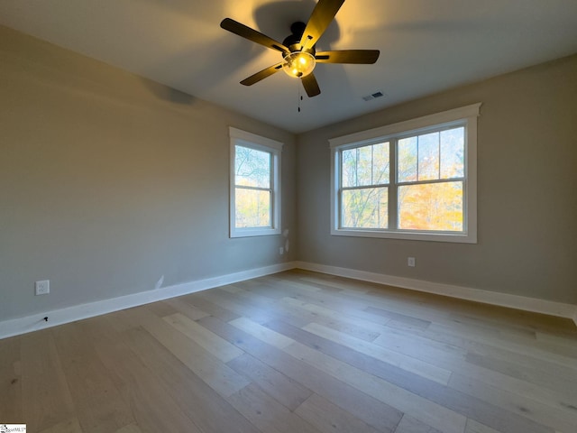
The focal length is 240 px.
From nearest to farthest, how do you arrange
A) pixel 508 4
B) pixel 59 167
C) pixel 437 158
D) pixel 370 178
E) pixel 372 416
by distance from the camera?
1. pixel 372 416
2. pixel 508 4
3. pixel 59 167
4. pixel 437 158
5. pixel 370 178

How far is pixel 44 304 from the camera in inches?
87.9

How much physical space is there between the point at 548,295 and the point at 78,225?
482cm

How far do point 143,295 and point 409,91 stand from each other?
4.09m

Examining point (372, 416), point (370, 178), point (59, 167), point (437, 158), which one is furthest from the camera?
point (370, 178)

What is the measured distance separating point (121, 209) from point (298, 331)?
2275mm

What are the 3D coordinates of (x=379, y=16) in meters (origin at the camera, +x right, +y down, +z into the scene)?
(0.72, -1.59, 1.93)

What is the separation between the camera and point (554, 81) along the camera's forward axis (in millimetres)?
2463

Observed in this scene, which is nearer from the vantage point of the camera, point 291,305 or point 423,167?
point 291,305

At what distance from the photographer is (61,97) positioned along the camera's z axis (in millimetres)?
2312

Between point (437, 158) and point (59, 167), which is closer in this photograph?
point (59, 167)

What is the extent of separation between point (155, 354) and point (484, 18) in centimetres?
364

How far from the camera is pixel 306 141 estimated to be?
460 centimetres

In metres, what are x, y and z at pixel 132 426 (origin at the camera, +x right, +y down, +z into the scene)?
(-0.76, 1.02, 1.18)

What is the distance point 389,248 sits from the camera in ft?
11.8

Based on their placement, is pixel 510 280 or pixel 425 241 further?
pixel 425 241

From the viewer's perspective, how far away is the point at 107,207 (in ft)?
8.45

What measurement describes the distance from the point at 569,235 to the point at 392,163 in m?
1.98

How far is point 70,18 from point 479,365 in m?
4.03

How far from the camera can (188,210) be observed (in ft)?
10.6

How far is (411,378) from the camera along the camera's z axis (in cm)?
153

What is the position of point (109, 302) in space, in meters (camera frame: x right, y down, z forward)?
(-1.90, 0.91, 2.58)

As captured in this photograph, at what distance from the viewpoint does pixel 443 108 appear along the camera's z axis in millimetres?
3100
